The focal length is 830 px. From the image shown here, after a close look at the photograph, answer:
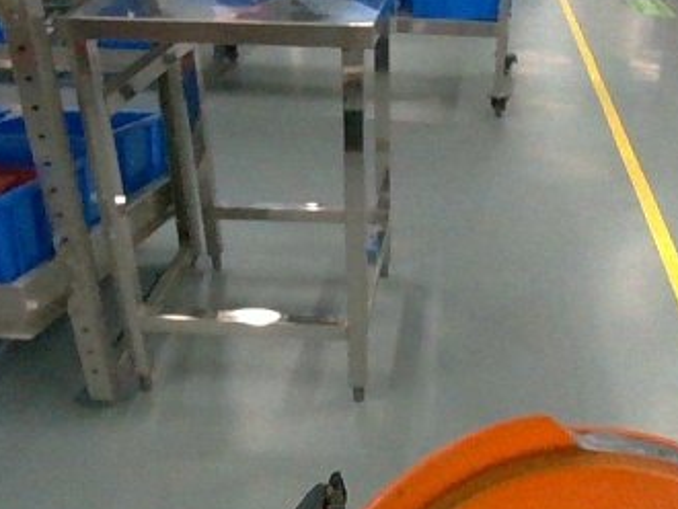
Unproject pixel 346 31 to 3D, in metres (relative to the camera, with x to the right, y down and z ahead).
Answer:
(0.016, -0.373, 1.430)

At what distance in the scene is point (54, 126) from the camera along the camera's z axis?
1514mm

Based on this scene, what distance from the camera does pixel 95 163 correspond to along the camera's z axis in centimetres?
161.7

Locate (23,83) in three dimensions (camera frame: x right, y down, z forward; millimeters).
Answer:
(-524, -285, 1475)

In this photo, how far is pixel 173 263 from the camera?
2.27 m

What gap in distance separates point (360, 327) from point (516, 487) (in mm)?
1647

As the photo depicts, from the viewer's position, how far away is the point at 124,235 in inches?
66.79

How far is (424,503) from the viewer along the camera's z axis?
6.9 cm

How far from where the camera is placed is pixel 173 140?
7.186 ft

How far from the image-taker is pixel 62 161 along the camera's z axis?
1549 mm

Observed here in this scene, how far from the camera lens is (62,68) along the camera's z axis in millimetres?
1751

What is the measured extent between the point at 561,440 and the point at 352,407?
174.3cm

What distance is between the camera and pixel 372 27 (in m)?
1.44

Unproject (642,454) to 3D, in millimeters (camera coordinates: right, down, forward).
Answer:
(26, 17, 68)

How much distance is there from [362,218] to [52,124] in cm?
56.9
